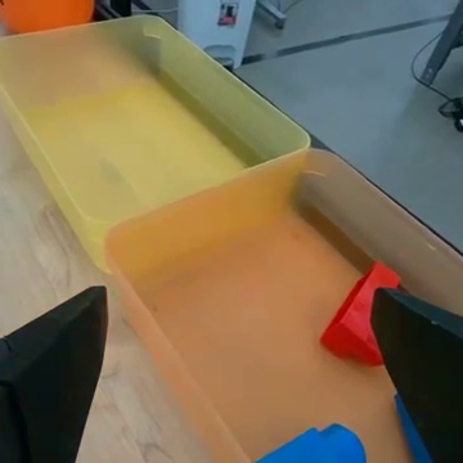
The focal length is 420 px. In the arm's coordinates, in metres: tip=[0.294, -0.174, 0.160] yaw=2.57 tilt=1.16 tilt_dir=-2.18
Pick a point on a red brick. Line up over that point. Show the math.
Red brick: at (359, 315)
Where the gripper would land: below the picture
Error right in the picture ≈ 0.097 m
Error up in the picture ≈ 0.085 m
Picture right, in the arm's axes = (cos(yaw), sin(yaw)) = (cos(2.57), sin(2.57)) = (-0.841, 0.541)
Picture up, in the arm's axes = (-sin(yaw), cos(yaw)) = (-0.541, -0.841)
Move = error right × picture right + error up × picture up = 0.097 × (-0.841, 0.541) + 0.085 × (-0.541, -0.841) = (-0.128, -0.019) m
Goal = tip + move = (0.294, -0.174) + (-0.128, -0.019) = (0.166, -0.193) m
Distance to move = √((-0.128)² + (-0.019)²) = 0.129 m
Lined up before moving (within 0.02 m)? 0.129 ≥ 0.02, so no
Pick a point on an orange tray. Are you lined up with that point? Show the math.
Orange tray: at (215, 309)
Where the gripper would land: below the picture
Error right in the picture ≈ 0.010 m
Error up in the picture ≈ 0.107 m
Picture right, in the arm's axes = (cos(yaw), sin(yaw)) = (cos(2.57), sin(2.57)) = (-0.841, 0.541)
Picture up, in the arm's axes = (-sin(yaw), cos(yaw)) = (-0.541, -0.841)
Move = error right × picture right + error up × picture up = 0.010 × (-0.841, 0.541) + 0.107 × (-0.541, -0.841) = (-0.066, -0.085) m
Goal = tip + move = (0.294, -0.174) + (-0.066, -0.085) = (0.228, -0.259) m
Distance to move = √((-0.066)² + (-0.085)²) = 0.108 m
Lined up (within 0.02 m)? 0.108 ≥ 0.02, so no
